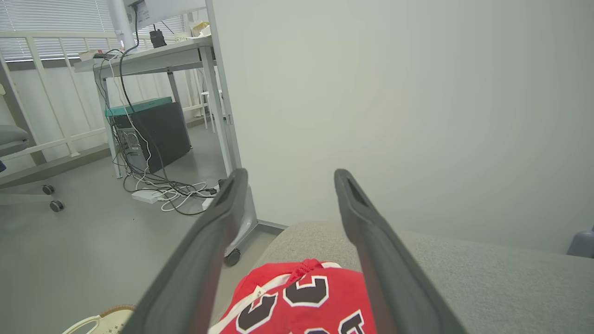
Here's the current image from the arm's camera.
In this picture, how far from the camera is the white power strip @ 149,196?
roughly 130.5 centimeters

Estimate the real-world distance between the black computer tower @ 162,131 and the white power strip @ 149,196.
roughly 63.1 centimeters

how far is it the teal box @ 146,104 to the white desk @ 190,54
roughly 95.3 centimeters

